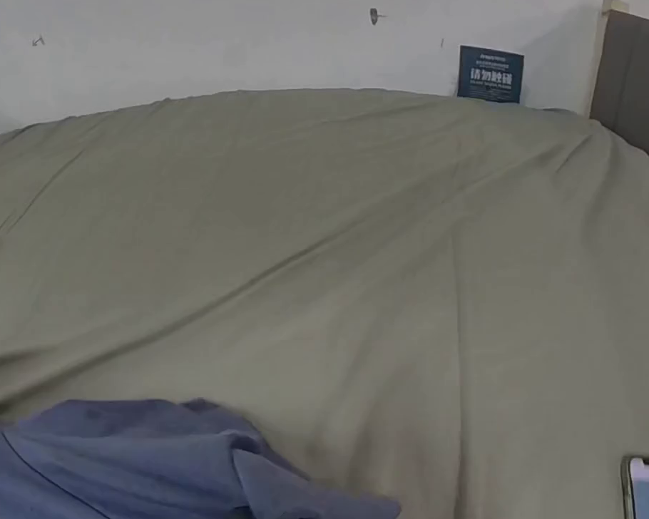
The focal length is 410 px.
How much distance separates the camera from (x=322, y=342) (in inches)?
12.42

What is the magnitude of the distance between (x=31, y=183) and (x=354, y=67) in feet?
2.676

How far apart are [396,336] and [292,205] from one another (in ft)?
0.733

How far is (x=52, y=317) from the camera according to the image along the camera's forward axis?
0.337 m

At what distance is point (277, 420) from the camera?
261mm

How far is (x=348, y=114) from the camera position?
76.0 centimetres

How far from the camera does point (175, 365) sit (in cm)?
29.7

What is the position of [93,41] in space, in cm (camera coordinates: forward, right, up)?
(96.5, -63.5, 67.6)

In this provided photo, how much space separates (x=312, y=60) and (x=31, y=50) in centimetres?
87.2

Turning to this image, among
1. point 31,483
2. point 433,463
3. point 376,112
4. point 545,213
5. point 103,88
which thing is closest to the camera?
point 31,483

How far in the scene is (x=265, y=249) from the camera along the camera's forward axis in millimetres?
411

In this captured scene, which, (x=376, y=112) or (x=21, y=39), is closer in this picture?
(x=376, y=112)

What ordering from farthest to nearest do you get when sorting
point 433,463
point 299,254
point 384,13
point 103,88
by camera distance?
point 103,88 → point 384,13 → point 299,254 → point 433,463

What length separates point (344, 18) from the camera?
945mm

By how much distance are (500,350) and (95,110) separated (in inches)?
50.73

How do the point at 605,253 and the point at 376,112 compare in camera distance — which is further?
the point at 376,112

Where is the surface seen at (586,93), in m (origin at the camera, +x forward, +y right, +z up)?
(0.964, 0.746, 0.502)

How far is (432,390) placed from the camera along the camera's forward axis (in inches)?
11.05

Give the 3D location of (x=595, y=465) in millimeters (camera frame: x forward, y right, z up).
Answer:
(228, 204, -135)

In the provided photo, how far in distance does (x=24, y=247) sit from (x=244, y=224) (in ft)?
1.002

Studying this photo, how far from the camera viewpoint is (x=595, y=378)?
11.20 inches

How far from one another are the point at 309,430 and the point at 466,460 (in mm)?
109
